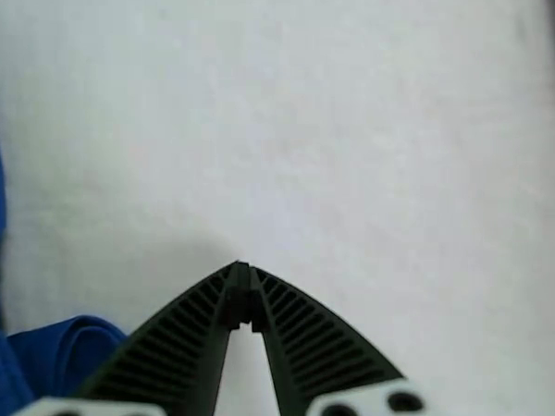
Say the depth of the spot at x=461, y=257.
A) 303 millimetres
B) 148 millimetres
B
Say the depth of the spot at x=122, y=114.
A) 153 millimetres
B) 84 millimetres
A
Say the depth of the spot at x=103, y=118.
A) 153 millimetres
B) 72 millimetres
A
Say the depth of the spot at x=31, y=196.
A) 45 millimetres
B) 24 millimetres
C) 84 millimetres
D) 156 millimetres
D
